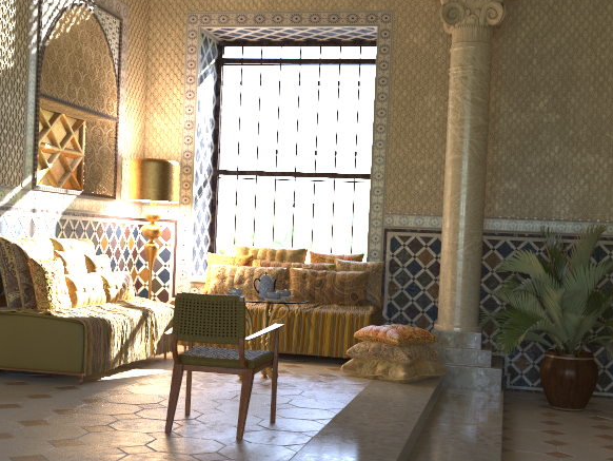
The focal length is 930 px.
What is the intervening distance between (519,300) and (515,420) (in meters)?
1.74

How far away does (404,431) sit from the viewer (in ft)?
27.8

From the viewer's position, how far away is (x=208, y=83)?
1527 cm

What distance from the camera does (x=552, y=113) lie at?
13620mm

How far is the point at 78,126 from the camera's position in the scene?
13237 millimetres

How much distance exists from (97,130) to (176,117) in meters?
1.61

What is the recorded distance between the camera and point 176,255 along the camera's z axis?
1480 cm

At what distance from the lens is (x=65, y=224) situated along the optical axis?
12398 mm

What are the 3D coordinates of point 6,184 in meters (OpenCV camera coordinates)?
(-3.51, -0.54, 10.92)

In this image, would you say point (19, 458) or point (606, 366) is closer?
point (19, 458)

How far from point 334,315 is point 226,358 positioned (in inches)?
193

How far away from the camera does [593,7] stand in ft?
44.4

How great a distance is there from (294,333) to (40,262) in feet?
12.9

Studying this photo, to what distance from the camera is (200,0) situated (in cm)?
1481

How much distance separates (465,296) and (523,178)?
208 centimetres

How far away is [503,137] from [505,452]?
224 inches

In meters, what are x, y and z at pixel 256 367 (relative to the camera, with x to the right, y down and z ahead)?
(-0.44, 1.21, 8.17)

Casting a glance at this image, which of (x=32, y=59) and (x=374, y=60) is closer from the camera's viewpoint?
(x=32, y=59)

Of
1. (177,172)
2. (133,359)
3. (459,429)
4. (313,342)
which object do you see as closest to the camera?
(459,429)

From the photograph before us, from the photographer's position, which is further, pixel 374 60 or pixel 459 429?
pixel 374 60

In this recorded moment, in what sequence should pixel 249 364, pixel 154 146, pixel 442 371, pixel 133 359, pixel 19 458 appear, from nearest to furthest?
pixel 19 458 < pixel 249 364 < pixel 133 359 < pixel 442 371 < pixel 154 146

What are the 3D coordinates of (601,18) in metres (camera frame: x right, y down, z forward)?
(4.23, -3.03, 13.52)

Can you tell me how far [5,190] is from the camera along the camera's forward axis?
35.7ft
